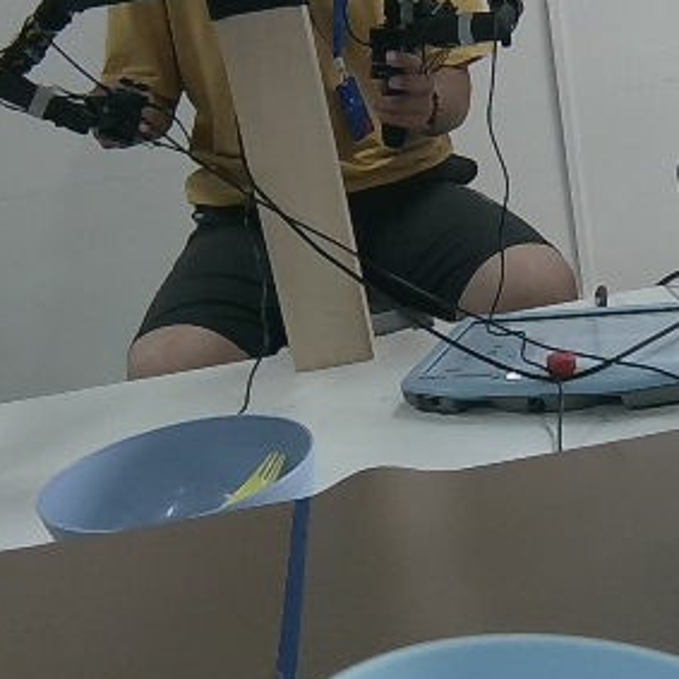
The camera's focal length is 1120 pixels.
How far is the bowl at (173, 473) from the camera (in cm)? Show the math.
True span ~ 19.7 cm
Edge pixels: (39, 497), (310, 447)
Span in the image = sqrt((310 - 39)**2 + (497 - 447)**2) = 276 px
Distance = focal length * true span / span in the image = 1120 * 19.7 / 276 = 79.9 cm
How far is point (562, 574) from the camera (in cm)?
55.3
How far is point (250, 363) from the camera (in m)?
1.24
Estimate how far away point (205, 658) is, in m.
0.52
